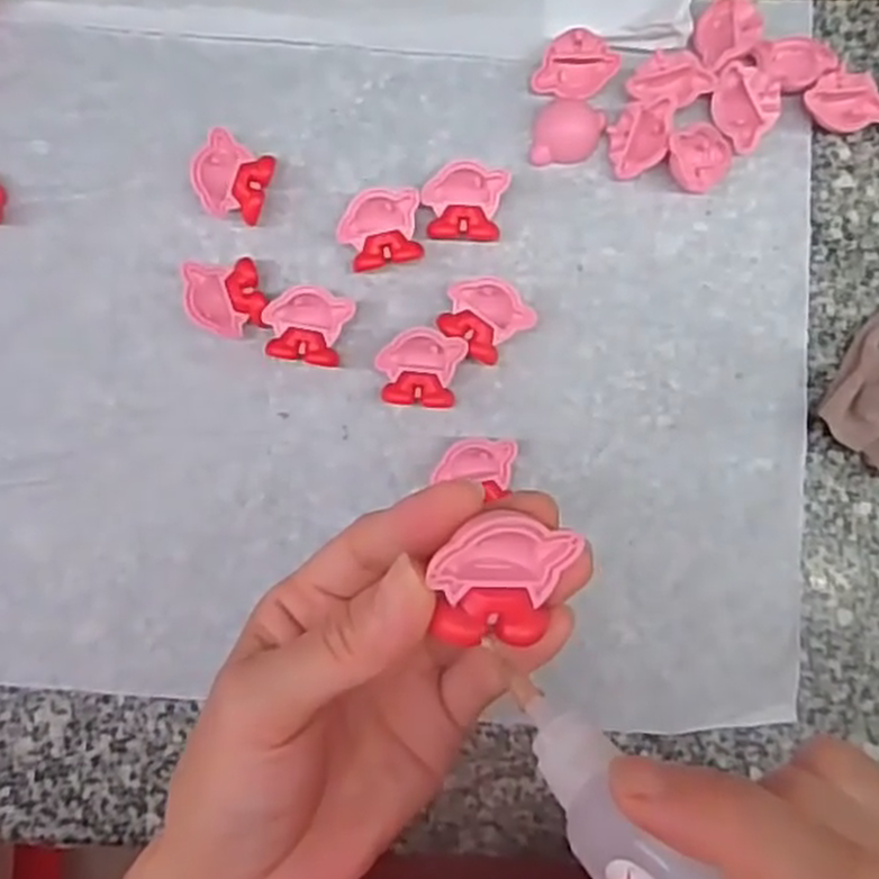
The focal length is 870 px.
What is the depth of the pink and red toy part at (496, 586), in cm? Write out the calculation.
Opposite edges: (428, 564), (573, 563)
True size ≈ 3.6 cm
Size in the image = √((573 − 428)² + (564 − 563)²) = 145 px
Depth = focal length × true size / size in the image = 870 × 3.6 / 145 = 21.6 cm
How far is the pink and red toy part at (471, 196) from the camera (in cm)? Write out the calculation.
Opposite edges: (421, 188), (506, 188)
True size ≈ 3.8 cm
Size in the image = 506 − 421 = 85 px
Depth = focal length × true size / size in the image = 870 × 3.8 / 85 = 38.9 cm
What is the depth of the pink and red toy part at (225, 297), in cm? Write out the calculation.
Opposite edges: (184, 299), (268, 300)
True size ≈ 3.7 cm
Size in the image = √((268 − 184)² + (300 − 299)²) = 84 px
Depth = focal length × true size / size in the image = 870 × 3.7 / 84 = 38.3 cm
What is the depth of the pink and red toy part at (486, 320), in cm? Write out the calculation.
Opposite edges: (453, 285), (506, 339)
True size ≈ 3.3 cm
Size in the image = √((506 − 453)² + (339 − 285)²) = 76 px
Depth = focal length × true size / size in the image = 870 × 3.3 / 76 = 37.8 cm
